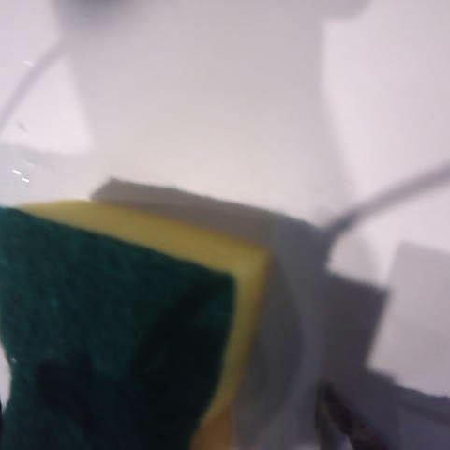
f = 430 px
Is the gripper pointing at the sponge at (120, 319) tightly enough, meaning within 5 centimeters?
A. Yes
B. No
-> A. Yes
